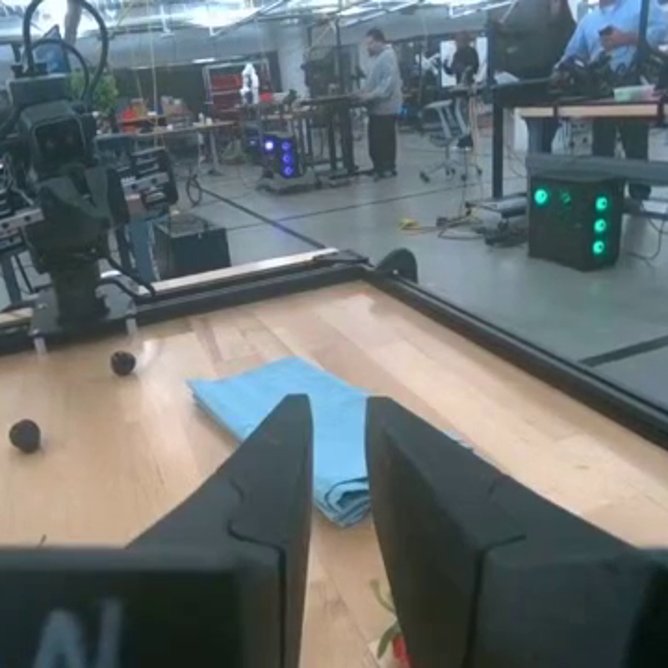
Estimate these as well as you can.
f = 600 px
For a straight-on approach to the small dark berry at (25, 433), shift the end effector 21.8 cm left and 18.8 cm down.
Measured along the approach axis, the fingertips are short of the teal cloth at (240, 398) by 35.7 cm.
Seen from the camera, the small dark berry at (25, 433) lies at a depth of 47.7 cm.
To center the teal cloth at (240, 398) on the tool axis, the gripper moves 4.9 cm left and 17.4 cm down.
